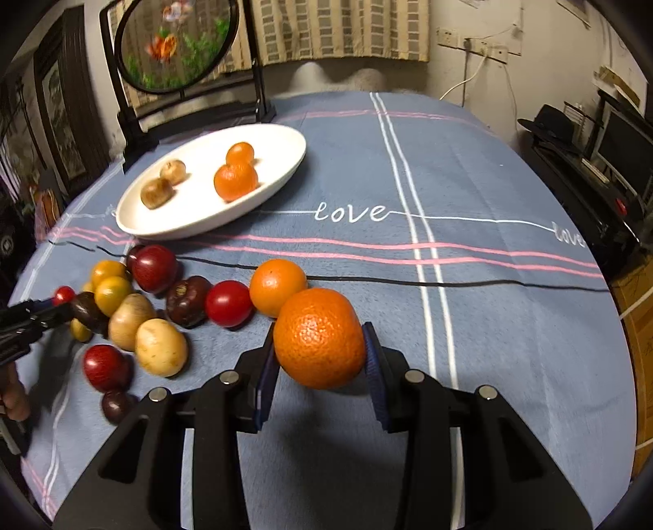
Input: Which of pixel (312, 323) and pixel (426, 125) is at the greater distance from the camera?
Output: Pixel (426, 125)
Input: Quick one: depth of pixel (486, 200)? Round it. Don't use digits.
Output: Twenty-one centimetres
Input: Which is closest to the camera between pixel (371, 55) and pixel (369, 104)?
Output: Pixel (369, 104)
